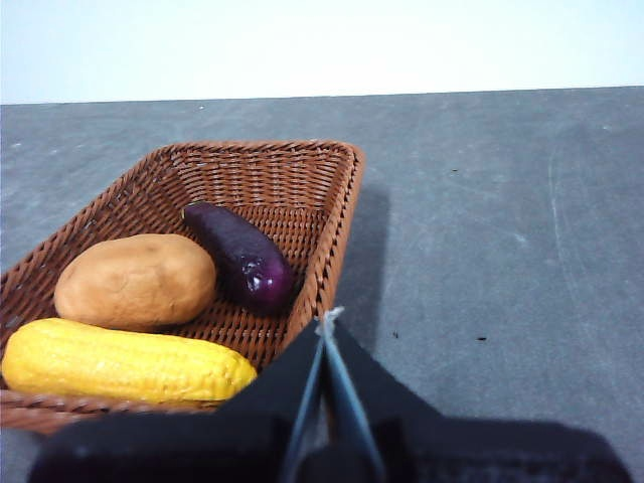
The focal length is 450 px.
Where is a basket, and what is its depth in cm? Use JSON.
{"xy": [332, 215], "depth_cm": 30.2}
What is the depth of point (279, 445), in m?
0.065
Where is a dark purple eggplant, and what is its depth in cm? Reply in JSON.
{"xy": [243, 257], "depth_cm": 28.0}
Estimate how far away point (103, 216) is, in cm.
32.9
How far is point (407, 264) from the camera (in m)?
0.348
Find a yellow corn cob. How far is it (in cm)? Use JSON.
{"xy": [126, 363], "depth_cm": 21.7}
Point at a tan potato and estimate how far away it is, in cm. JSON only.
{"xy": [136, 283], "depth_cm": 24.9}
